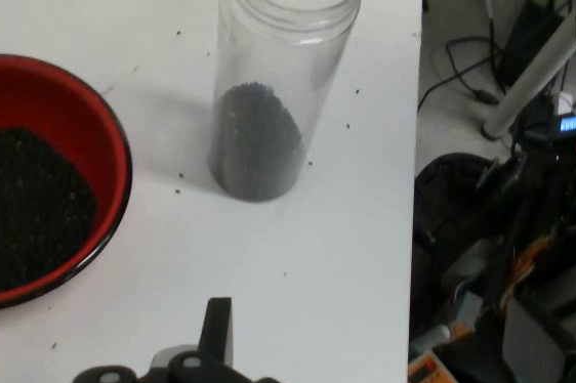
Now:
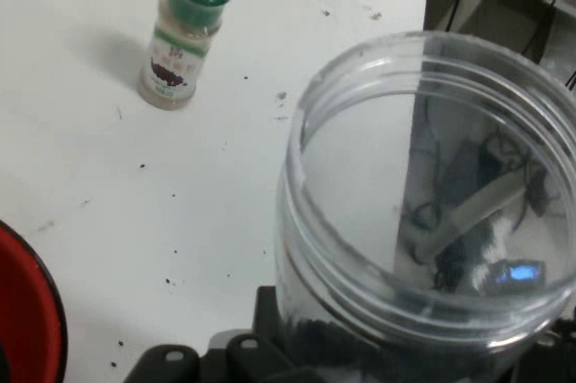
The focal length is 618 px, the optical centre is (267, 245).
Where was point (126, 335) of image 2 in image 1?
[184, 169]
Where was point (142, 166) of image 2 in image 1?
[178, 33]
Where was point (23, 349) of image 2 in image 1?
[101, 175]
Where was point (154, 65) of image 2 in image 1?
out of view
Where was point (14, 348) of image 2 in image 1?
[95, 178]
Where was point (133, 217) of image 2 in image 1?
[176, 76]
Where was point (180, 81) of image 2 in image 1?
out of view
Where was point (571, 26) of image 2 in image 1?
out of view
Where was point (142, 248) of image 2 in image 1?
[188, 99]
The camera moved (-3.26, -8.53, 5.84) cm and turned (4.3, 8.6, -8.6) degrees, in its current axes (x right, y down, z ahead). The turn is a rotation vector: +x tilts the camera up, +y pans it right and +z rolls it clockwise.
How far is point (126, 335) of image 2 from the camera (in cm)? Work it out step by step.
Match in image 1: (184, 169)
Lens distortion: small
With the camera's turn undone = (184, 169) rotated by (-4.3, -8.6, 8.6) degrees = (97, 195)
Parallax in y = 195 - 335 = -140 px
Pixels from centre = 195 - 245 = -50 px
Depth = (focal length · move down - pixels from centre · move ahead) / parallax = (618 · (-8.53) - (-50) · 5.84) / (-140) = (-5271.54 - (-292)) / (-140) = -4979.54 / (-140) = 35.6 cm
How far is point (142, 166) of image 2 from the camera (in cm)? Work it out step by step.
Match in image 1: (178, 33)
Lens distortion: small
With the camera's turn undone = (178, 33) rotated by (-4.3, -8.6, 8.6) degrees = (114, 60)
Parallax in y = 60 - 166 = -106 px
Pixels from centre = 60 - 245 = -185 px
Depth = (focal length · move down - pixels from centre · move ahead) / parallax = (618 · (-8.53) - (-185) · 5.84) / (-106) = (-5271.54 - (-1080.4)) / (-106) = -4191.14 / (-106) = 39.5 cm
